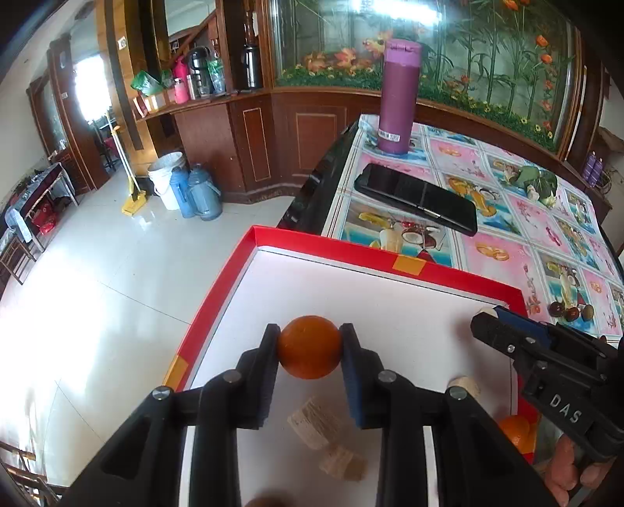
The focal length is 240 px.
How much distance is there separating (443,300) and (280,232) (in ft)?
0.498

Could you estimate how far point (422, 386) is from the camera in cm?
13.9

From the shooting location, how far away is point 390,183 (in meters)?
0.285

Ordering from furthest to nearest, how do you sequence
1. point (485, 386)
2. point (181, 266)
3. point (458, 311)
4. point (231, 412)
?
point (181, 266), point (458, 311), point (485, 386), point (231, 412)

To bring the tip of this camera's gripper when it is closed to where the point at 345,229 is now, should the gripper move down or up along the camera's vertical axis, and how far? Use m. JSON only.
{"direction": "up", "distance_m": 0.075}

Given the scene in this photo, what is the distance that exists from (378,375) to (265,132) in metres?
1.428

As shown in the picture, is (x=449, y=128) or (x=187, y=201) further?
(x=187, y=201)

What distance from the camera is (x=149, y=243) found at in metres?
1.360

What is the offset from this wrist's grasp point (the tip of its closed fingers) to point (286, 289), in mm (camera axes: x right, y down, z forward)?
(-17, -19, 58)

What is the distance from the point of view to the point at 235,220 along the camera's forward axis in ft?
4.685

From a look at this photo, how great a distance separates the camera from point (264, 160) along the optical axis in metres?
1.341

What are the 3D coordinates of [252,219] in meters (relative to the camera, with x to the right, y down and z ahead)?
(-0.342, -0.305, 1.429)

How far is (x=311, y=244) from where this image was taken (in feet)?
0.645

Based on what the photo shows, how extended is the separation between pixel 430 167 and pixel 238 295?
370mm

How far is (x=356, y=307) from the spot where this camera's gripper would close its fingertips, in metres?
0.061

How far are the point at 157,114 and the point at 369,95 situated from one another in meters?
1.300

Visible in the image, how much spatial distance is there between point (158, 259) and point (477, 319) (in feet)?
5.026

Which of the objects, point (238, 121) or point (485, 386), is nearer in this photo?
point (485, 386)

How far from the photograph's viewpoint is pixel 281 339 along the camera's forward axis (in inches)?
4.23

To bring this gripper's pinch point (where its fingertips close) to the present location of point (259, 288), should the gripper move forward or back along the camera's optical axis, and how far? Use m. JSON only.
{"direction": "forward", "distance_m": 0.058}

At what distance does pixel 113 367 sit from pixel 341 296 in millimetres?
1296

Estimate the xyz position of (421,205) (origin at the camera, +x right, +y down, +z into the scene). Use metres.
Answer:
(0.136, -0.076, 0.259)

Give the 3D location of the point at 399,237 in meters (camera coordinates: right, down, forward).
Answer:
(0.099, -0.034, 0.244)

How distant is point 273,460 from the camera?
0.110 meters

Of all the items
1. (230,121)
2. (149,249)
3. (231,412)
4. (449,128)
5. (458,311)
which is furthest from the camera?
(149,249)

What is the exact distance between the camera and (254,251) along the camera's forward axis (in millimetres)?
204
